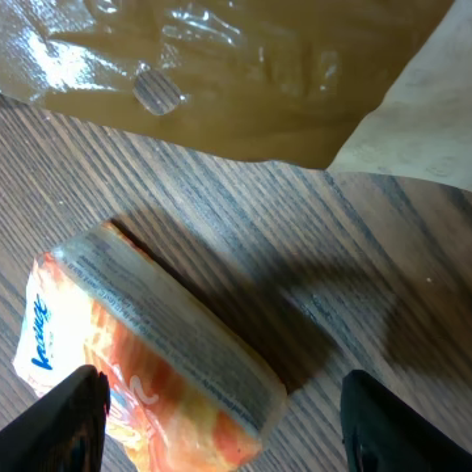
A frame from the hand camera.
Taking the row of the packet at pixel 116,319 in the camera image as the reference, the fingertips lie below it.
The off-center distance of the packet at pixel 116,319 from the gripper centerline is 1 inch left.
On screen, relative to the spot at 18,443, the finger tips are higher.
